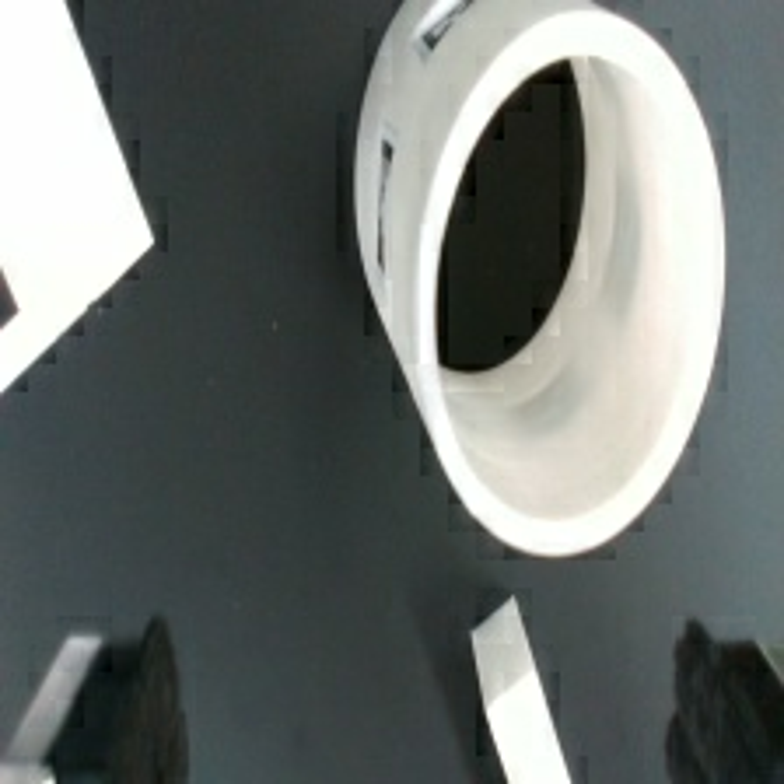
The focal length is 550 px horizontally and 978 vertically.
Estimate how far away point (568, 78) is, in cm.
20.0
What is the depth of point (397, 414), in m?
0.219
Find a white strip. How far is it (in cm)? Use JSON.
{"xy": [516, 705], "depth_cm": 21.1}
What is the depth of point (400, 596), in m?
0.234
